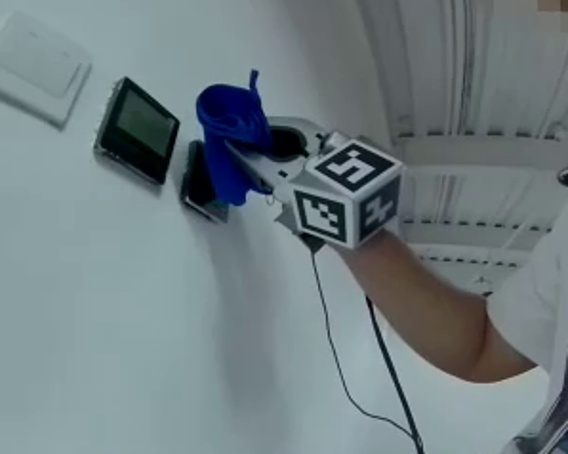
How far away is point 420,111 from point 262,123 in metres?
2.546

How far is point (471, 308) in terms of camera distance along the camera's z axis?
0.342m

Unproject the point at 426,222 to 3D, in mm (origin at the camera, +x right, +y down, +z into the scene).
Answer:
(2052, -143, 4261)

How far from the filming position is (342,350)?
0.939m

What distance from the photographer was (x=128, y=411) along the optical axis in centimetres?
21.5

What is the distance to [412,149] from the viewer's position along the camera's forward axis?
105.97 inches

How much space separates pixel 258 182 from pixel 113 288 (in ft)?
0.667

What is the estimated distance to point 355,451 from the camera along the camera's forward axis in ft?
3.740

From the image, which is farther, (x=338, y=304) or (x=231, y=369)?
(x=338, y=304)

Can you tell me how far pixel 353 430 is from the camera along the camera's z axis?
3.575 feet

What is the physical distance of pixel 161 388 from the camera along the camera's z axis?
0.260 metres

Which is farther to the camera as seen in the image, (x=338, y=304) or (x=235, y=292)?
(x=338, y=304)

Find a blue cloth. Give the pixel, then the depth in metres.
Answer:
[229, 124], 0.307 metres

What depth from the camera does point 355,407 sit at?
114.2 centimetres

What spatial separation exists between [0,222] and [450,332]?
18.53 inches

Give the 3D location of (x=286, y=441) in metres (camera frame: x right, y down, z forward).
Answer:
(0.029, 0.473, 0.533)

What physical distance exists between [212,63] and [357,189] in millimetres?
337

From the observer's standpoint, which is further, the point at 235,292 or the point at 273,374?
the point at 273,374
